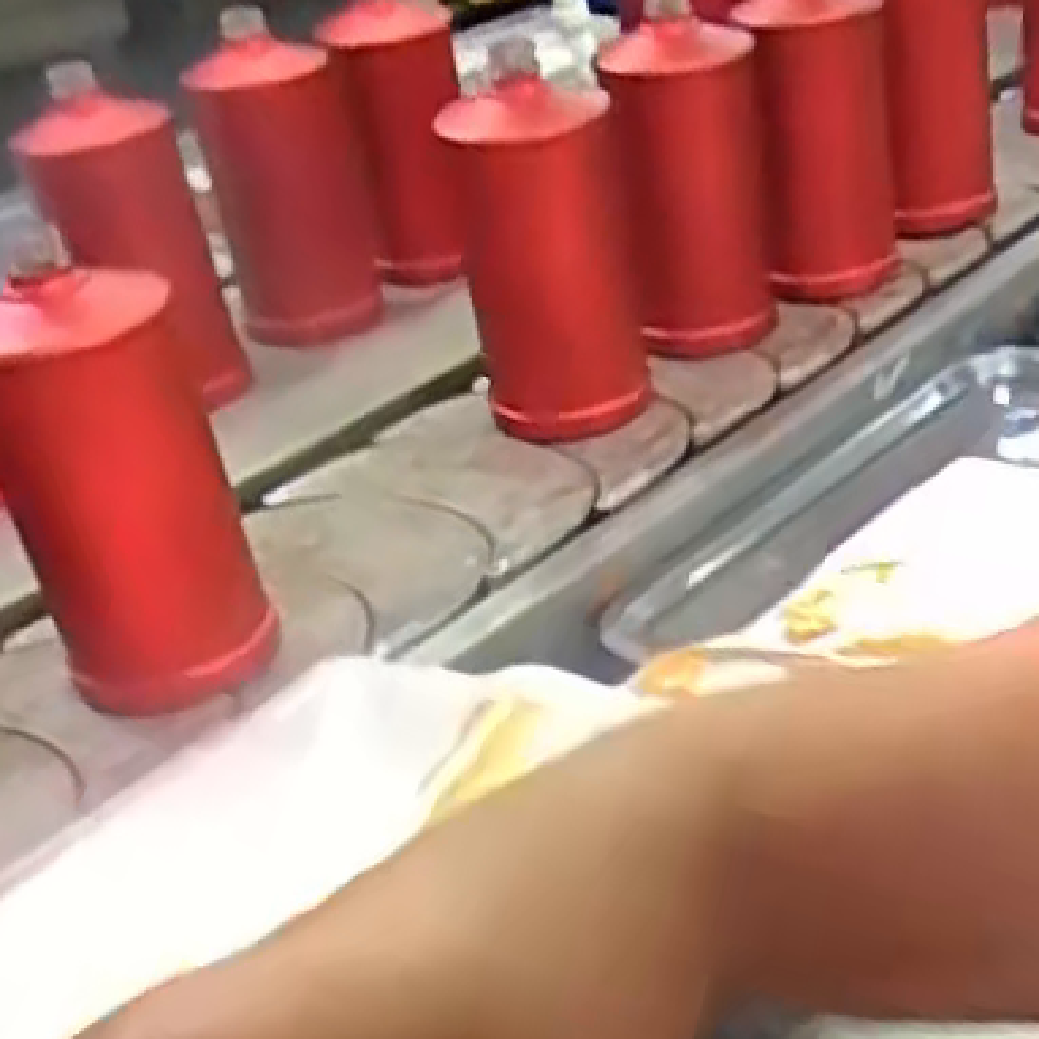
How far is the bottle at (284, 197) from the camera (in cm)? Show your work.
Edge pixels: (240, 7), (328, 343)
Real span ≈ 21.4 cm
Apparent span = √((328 − 240)² + (343 − 7)²) = 347 px
Focal length ≈ 1560 px
Distance from the camera = focal length × real span ÷ apparent span = 1560 × 21.4 ÷ 347 = 96.2 cm
